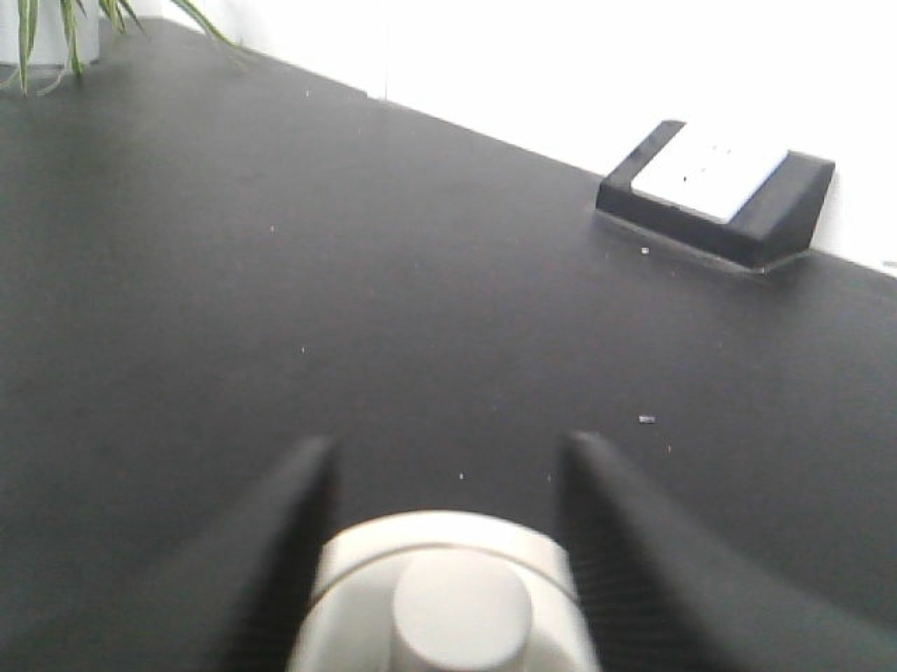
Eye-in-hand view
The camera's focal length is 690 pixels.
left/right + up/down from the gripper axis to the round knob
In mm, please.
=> right: 2, down: 10
